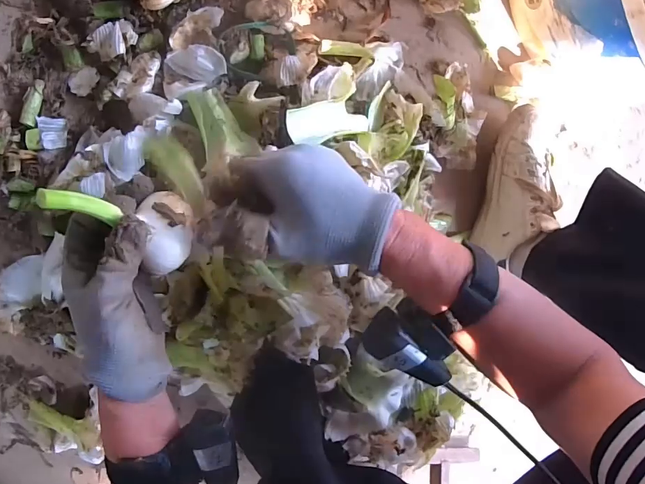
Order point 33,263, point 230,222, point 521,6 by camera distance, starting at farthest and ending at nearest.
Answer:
point 521,6, point 33,263, point 230,222

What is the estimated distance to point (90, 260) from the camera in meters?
0.245

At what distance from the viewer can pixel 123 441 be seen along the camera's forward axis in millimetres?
240

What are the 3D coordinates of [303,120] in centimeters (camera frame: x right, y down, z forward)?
(-1.6, -10.0, 34.3)

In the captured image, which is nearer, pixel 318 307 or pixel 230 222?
pixel 230 222

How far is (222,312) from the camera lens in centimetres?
33.0

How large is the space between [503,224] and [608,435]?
315 mm

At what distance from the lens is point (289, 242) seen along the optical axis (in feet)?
0.847

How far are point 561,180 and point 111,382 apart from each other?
2.061 ft

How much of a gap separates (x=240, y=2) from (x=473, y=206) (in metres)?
0.375

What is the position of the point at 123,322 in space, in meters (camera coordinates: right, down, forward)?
(-0.121, 0.048, 0.237)

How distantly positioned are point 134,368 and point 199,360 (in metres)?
0.121

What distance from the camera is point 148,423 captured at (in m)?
0.253

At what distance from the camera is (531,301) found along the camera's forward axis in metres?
0.270

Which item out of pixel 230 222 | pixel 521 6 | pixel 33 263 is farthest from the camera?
pixel 521 6

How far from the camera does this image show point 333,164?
28.1 cm

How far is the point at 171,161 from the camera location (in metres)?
0.288

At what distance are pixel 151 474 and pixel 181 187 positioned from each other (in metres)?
0.201

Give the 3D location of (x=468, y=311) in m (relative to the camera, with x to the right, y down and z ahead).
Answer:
(0.095, 0.045, 0.267)

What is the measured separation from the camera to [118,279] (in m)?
0.234

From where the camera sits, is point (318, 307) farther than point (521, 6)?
No

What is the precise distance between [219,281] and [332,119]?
0.167 meters
